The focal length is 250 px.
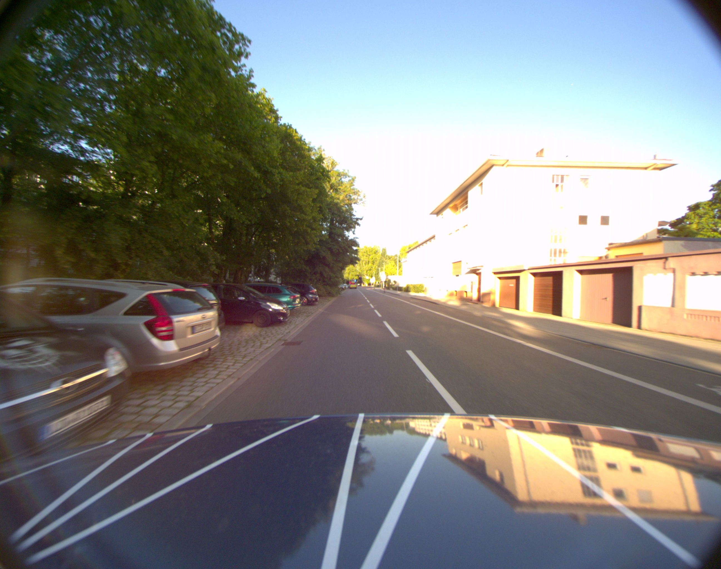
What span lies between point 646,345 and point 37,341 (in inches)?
512

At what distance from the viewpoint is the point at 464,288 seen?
22719 mm

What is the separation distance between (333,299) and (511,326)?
16.5 metres

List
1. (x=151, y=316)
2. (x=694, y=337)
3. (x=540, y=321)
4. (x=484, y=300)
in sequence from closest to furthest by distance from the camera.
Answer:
(x=151, y=316)
(x=694, y=337)
(x=540, y=321)
(x=484, y=300)

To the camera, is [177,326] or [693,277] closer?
[177,326]

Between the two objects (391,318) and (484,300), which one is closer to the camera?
(391,318)

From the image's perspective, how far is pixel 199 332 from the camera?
4.26m

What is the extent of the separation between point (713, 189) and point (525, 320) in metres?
48.8

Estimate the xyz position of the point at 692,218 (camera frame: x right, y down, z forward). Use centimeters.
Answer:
(4612, -962, 3536)

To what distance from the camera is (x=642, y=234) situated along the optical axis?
18467mm

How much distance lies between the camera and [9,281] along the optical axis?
5.21m

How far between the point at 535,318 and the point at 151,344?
16091 mm

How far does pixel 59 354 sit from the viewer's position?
254 cm

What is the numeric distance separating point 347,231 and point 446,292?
12746 millimetres

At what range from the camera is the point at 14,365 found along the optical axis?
2142mm

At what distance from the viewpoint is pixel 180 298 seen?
445 cm

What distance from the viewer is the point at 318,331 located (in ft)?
29.7

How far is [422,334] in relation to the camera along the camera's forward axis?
844 centimetres

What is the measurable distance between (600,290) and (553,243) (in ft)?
30.4

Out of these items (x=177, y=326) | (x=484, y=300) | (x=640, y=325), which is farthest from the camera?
(x=484, y=300)

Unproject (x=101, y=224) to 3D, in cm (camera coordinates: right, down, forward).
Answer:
(-654, -159, 637)

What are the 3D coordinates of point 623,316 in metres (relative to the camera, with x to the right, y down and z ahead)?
(10.10, 1.14, 9.78)

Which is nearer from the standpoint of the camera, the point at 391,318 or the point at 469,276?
the point at 391,318
